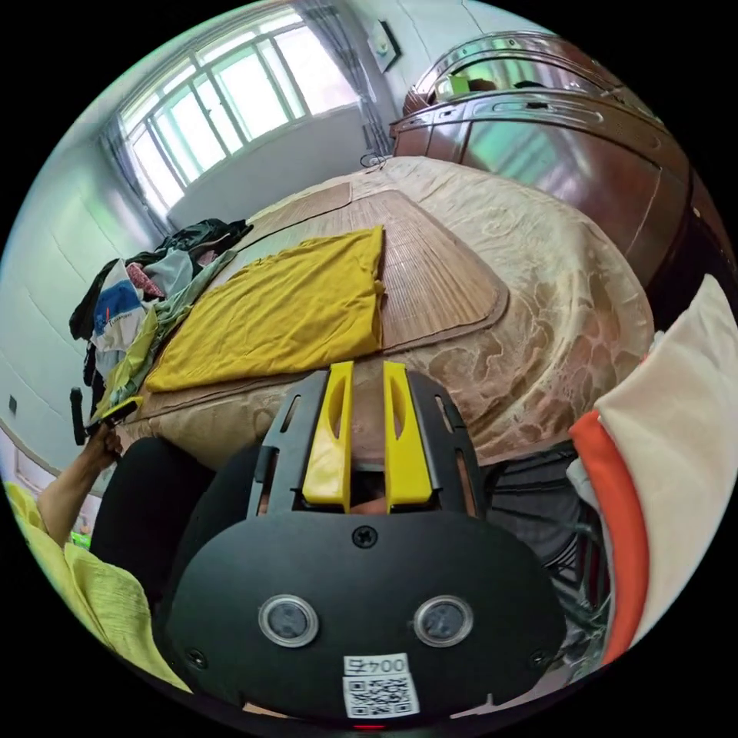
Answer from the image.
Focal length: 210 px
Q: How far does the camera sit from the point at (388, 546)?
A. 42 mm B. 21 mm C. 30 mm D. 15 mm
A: A. 42 mm
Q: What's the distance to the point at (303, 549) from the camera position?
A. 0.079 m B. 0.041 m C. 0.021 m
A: B. 0.041 m
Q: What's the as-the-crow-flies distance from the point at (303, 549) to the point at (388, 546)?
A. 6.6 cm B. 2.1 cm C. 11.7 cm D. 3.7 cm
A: B. 2.1 cm
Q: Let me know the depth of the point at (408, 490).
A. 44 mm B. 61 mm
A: B. 61 mm
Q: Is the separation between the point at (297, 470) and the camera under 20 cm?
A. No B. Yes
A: B. Yes
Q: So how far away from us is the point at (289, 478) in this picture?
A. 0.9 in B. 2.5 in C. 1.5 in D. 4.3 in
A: B. 2.5 in
